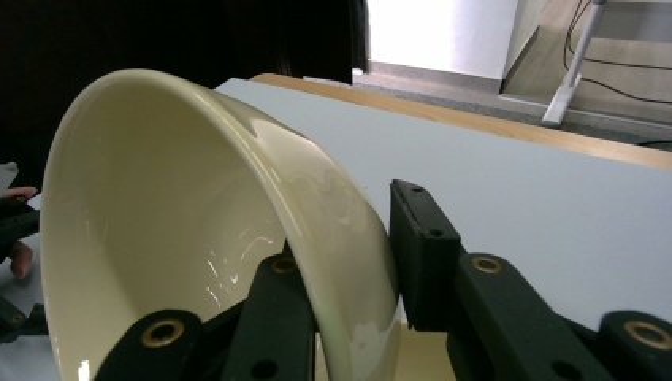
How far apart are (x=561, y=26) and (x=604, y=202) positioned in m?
2.67

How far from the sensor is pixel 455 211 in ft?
1.03

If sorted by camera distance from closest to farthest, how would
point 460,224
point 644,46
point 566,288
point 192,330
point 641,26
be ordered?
point 192,330, point 566,288, point 460,224, point 641,26, point 644,46

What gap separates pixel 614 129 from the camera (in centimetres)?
153.9

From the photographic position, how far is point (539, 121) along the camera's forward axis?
162.4cm

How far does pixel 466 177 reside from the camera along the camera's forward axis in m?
0.35

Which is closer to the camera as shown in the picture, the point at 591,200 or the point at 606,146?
the point at 591,200

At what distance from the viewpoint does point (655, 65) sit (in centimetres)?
183.3

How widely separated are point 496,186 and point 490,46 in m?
1.65

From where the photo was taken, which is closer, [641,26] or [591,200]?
[591,200]

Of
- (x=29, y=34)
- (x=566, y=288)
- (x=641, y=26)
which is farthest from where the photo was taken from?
(x=641, y=26)

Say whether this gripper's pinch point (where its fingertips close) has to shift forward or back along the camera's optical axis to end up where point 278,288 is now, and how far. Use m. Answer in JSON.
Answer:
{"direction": "back", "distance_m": 0.045}

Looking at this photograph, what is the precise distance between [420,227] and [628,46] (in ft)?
9.02

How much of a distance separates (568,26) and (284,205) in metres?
2.96

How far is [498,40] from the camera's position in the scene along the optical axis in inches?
64.96

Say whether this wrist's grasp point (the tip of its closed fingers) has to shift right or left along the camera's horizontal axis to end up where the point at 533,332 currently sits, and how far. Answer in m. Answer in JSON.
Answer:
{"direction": "right", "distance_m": 0.022}

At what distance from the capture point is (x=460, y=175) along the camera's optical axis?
0.35 m

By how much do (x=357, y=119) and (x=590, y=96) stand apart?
1.78m

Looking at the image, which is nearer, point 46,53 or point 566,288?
point 566,288

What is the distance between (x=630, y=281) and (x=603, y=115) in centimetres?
170.5

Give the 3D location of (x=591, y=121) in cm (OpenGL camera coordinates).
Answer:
(118.7, 32.2, -157.3)

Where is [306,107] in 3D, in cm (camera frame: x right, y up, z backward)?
(-4.0, 12.1, -49.6)

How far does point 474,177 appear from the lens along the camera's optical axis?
34.6 centimetres

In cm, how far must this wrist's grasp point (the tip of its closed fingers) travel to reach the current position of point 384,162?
27.4

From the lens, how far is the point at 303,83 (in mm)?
615

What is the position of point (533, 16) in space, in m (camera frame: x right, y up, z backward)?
(1.130, 0.991, -1.939)

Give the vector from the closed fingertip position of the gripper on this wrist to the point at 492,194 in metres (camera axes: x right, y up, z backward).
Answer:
(0.141, 0.005, -0.214)
